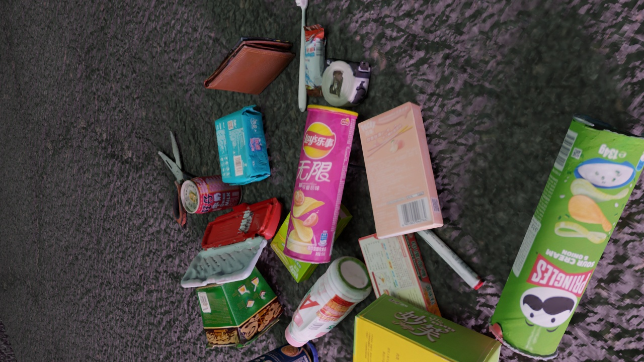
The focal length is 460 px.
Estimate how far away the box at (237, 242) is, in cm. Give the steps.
Edge pixels: (181, 285), (277, 199)
True size across the view ≈ 22.3 cm
Size in pixels = √((277 − 181)² + (285 − 199)²) = 129 px
Depth = focal length × true size ÷ size in pixels = 460 × 22.3 ÷ 129 = 79.5 cm
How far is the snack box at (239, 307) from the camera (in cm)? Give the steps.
Edge pixels: (202, 324), (277, 297)
True size across the view ≈ 13.7 cm
Size in pixels = √((277 − 202)² + (324 − 297)²) = 80 px
Depth = focal length × true size ÷ size in pixels = 460 × 13.7 ÷ 80 = 78.8 cm
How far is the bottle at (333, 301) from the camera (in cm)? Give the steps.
Edge pixels: (285, 338), (364, 264)
True size across the view ≈ 16.4 cm
Size in pixels = √((364 − 285)² + (338 − 264)²) = 108 px
Depth = focal length × true size ÷ size in pixels = 460 × 16.4 ÷ 108 = 69.9 cm
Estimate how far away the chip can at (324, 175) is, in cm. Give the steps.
Edge pixels: (332, 107), (306, 262)
True size across the view ≈ 21.7 cm
Size in pixels = √((332 − 306)² + (262 − 107)²) = 157 px
Depth = focal length × true size ÷ size in pixels = 460 × 21.7 ÷ 157 = 63.6 cm
